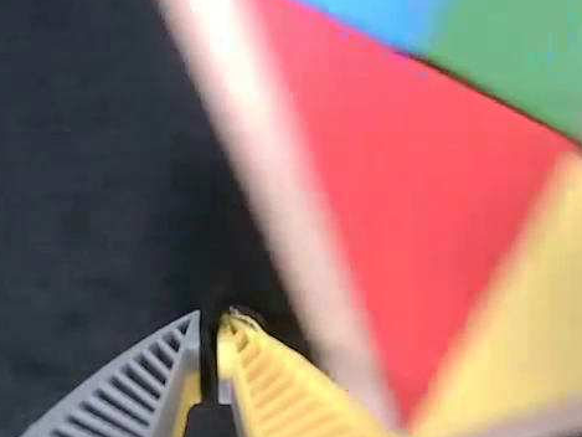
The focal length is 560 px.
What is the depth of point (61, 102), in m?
0.106
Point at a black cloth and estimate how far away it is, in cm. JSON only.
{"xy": [49, 207], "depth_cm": 11.2}
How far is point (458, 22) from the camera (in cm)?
10.1
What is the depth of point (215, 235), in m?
0.114
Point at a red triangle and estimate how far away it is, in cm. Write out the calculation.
Location: (432, 173)
Edge pixels: (327, 196), (530, 120)
Apparent size = sqrt((530 - 327)^2 + (196 - 120)^2) = 217 px
Actual size: about 4.0 cm
Distance = focal length * actual size / apparent size = 560 * 4.0 / 217 = 10.3 cm
